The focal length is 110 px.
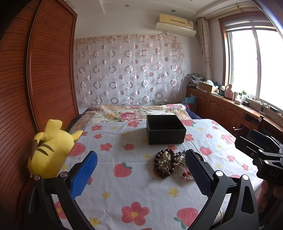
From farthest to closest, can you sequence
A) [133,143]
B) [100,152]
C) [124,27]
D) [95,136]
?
[124,27] → [95,136] → [133,143] → [100,152]

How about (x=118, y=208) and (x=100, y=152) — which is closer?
(x=118, y=208)

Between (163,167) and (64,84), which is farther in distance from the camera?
(64,84)

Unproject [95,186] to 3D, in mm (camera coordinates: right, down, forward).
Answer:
(-108, 157, 207)

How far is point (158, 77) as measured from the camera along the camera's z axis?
81.95 inches

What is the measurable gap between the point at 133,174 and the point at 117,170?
4.6 cm

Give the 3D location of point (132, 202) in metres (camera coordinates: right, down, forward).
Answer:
(-0.019, 0.170, 0.177)

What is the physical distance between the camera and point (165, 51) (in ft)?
6.077

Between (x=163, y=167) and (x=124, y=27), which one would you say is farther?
(x=124, y=27)

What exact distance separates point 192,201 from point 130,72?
2.142m

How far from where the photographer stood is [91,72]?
1.846 meters

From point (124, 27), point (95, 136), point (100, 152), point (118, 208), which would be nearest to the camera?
point (118, 208)

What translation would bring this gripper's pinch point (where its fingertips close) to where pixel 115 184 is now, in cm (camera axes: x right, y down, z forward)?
(-6.0, 11.6, 8.8)

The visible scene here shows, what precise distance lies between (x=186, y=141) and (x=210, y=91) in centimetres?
166.6

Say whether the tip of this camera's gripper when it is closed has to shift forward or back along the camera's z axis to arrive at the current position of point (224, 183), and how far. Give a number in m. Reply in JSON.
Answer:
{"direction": "back", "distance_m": 0.082}

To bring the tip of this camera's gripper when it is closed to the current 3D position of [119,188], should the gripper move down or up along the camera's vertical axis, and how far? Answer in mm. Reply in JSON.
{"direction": "down", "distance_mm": 120}

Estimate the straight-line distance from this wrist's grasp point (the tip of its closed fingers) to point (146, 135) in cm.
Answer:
28.4

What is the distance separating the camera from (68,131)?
857 mm

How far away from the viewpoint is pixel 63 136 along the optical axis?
0.548 meters

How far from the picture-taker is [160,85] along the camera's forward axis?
2147mm

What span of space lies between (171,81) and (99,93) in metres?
1.519

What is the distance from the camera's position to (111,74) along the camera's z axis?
76.27 inches

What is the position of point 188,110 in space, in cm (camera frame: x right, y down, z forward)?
(62.4, -12.5, 136.2)

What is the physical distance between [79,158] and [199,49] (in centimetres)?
283.7

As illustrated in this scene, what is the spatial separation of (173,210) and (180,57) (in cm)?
244.8

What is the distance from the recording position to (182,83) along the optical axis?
85.83 inches

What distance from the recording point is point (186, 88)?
221.9 centimetres
